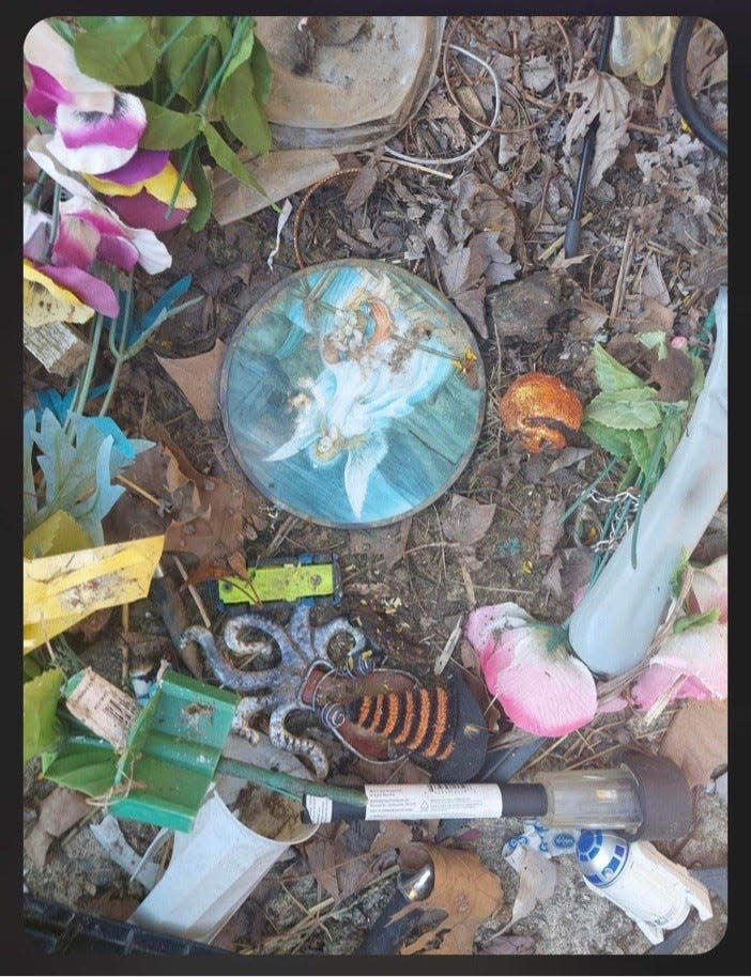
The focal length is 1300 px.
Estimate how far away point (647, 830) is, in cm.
79.6
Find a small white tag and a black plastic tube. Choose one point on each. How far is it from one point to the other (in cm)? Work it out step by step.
Small white tag: at (431, 801), depth ≈ 78.6 cm
Black plastic tube: at (585, 156), depth ≈ 80.0 cm
Offset across the image ≈ 40.5 cm
Depth offset = 80.0 - 78.6 = 1.4 cm
Distance = sqrt(offset across the image^2 + depth offset^2) = sqrt(40.5^2 + 1.4^2) = 40.5 cm
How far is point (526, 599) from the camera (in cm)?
82.1
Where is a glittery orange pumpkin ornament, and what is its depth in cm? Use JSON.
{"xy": [540, 412], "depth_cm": 79.9}
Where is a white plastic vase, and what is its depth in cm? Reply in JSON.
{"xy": [661, 532], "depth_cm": 79.8}
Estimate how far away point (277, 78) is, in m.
0.767
